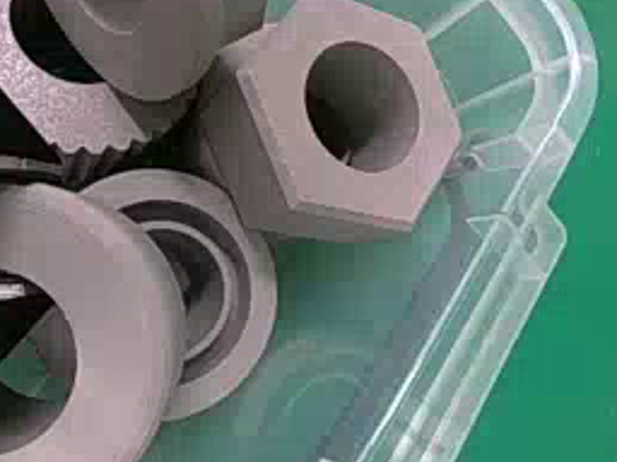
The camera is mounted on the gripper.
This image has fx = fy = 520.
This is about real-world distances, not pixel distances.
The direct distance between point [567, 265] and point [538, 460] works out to 135 millimetres.
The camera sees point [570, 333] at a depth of 378 millimetres.
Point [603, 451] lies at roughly 376 millimetres from the camera.
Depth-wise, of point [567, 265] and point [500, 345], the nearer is point [500, 345].
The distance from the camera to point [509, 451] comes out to 340 millimetres.
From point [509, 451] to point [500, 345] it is 213 millimetres.
